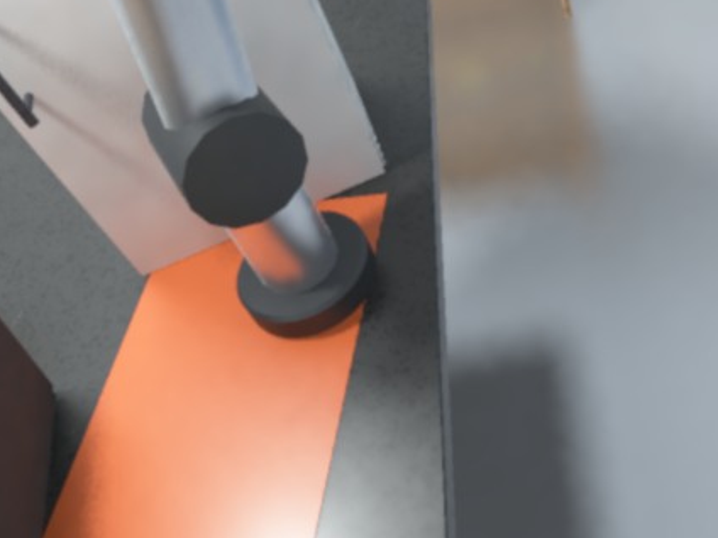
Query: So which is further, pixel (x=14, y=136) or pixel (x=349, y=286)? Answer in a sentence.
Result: Pixel (x=14, y=136), it's more distant.
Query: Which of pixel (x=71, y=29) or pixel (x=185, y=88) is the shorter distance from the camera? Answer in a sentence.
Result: Pixel (x=185, y=88) is closest.
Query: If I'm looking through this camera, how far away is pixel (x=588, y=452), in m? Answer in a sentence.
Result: I'd say 1.507 m.
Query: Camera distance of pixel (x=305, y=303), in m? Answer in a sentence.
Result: I'd estimate 0.779 m.
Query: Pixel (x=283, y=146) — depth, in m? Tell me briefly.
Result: Looks like 0.661 m.
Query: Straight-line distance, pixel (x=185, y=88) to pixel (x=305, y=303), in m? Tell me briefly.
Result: Close to 0.242 m.
